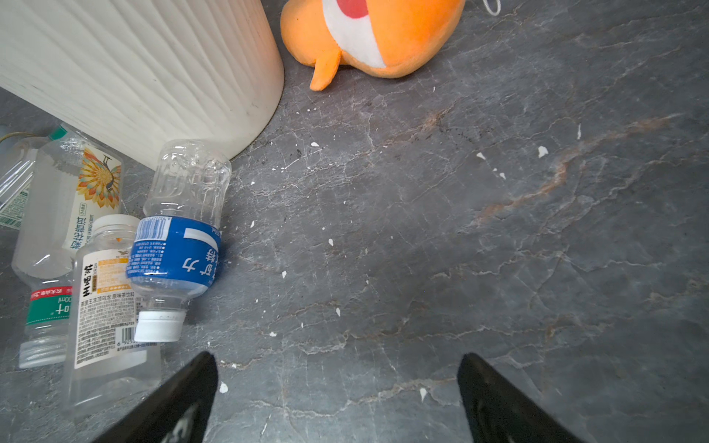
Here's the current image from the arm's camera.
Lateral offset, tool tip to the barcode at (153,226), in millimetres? left 142 millimetres
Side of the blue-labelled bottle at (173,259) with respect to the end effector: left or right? left
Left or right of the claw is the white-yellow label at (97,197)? left
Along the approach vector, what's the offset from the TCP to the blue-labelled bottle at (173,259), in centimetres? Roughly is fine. 10 centimetres
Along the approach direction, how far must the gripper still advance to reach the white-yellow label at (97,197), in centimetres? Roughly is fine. 19 centimetres
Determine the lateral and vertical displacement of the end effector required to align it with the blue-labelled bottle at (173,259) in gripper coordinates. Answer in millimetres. left 124 millimetres and down 22 millimetres
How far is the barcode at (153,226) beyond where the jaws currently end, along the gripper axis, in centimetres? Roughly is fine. 11 centimetres
